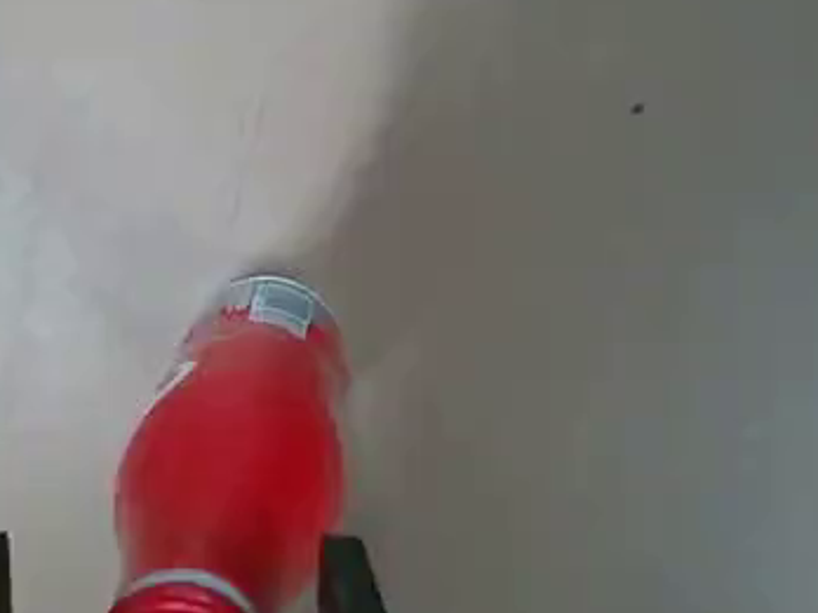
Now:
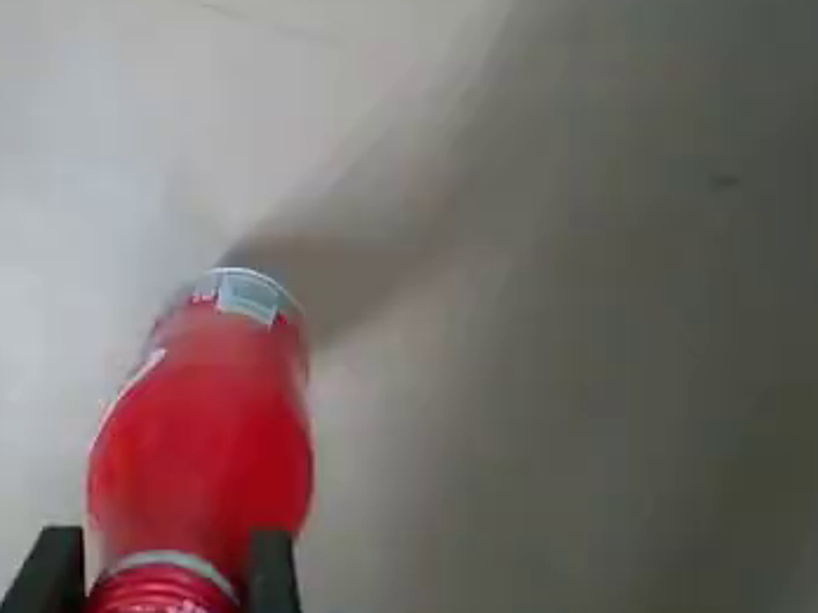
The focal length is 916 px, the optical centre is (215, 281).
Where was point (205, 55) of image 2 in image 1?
[65, 29]
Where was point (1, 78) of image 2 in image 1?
out of view
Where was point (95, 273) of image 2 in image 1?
out of view
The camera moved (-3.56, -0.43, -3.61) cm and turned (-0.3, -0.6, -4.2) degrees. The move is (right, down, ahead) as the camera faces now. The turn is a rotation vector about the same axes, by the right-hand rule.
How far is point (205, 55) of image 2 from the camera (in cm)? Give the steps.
Same point in image 1: (65, 29)
Lens distortion: small
Corrected for the turn = (65, 29) rotated by (0.3, 0.6, 4.2) degrees = (94, 14)
Disparity in x = 94 - 205 = -111 px
Pixels from centre = 94 - 215 = -121 px
Depth = (focal length * move right - pixels from centre * move ahead) / disparity = (916 * (-3.56) - (-121) * (-3.61)) / (-111) = (-3260.96 - 436.81) / (-111) = -3697.77 / (-111) = 33.3 cm
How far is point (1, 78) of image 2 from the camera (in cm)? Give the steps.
Same point in image 1: out of view, so can't triangulate
Depth by eye: about 34.5 cm
